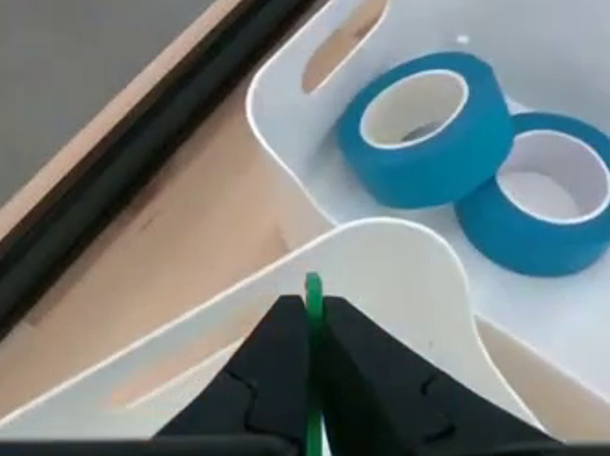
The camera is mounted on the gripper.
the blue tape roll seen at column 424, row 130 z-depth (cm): 22
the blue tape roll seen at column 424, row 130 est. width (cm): 6
